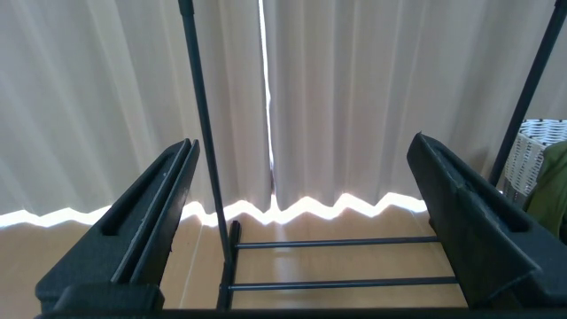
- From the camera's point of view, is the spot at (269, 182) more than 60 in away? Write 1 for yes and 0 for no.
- 0
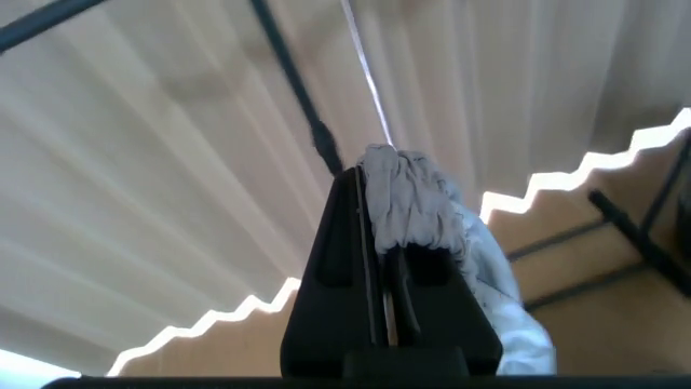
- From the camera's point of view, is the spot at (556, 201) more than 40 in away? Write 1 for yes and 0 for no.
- 1
